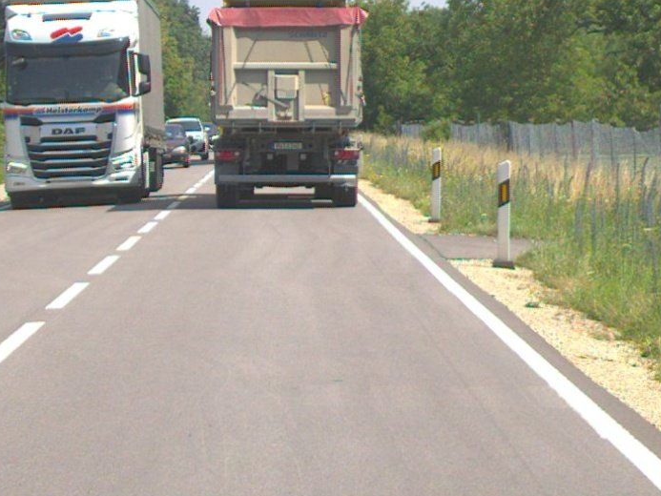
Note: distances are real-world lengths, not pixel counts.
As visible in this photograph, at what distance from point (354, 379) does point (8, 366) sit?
88.5 inches

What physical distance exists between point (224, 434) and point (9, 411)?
5.30ft

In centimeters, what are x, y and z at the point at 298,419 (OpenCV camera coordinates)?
(-17, 87, 1671)

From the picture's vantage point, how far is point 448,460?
48.3 ft

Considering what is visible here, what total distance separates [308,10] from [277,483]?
41152mm

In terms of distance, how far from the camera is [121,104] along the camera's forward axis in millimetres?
60772

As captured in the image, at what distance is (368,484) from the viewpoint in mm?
13784

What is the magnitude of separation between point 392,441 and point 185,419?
4.90 ft

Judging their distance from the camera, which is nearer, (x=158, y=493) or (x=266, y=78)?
(x=158, y=493)

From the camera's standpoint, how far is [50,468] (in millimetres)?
14232

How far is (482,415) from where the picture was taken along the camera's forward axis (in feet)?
55.6

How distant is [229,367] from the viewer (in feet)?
65.7

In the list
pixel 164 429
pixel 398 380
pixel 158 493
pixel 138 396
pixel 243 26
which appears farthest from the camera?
pixel 243 26

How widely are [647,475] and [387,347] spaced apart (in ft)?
25.4

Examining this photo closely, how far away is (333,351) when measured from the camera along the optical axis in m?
21.3

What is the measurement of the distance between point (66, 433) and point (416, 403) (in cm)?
253

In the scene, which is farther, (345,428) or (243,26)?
(243,26)

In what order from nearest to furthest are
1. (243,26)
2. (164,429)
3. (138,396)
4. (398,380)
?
1. (164,429)
2. (138,396)
3. (398,380)
4. (243,26)

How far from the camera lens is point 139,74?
204 feet

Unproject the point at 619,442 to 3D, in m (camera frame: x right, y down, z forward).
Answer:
(1.37, 0.91, 15.56)

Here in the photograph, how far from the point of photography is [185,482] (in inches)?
545

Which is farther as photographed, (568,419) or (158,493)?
(568,419)

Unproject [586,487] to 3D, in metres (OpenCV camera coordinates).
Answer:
(1.06, 0.99, 13.60)
